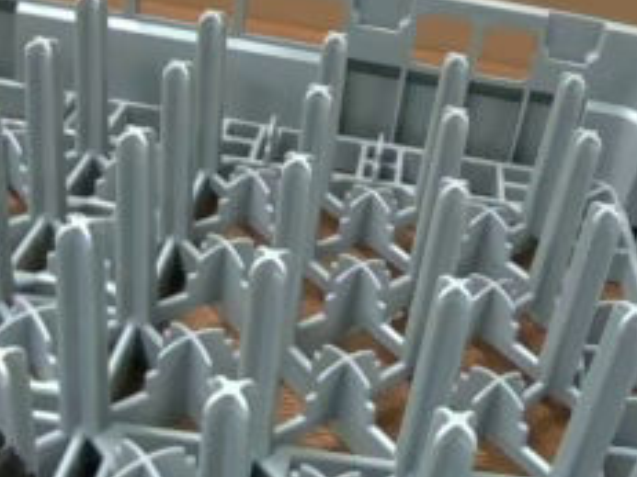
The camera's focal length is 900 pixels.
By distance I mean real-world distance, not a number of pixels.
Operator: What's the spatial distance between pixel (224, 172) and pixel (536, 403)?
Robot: They're about 0.189 m apart.
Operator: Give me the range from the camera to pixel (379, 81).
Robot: Approximately 0.459 m.
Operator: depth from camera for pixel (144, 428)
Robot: Looks like 0.313 m.
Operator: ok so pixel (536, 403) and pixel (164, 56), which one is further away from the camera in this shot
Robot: I think pixel (164, 56).
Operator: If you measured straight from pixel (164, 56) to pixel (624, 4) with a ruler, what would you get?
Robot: roughly 0.307 m
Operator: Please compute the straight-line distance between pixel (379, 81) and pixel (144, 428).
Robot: approx 0.222 m
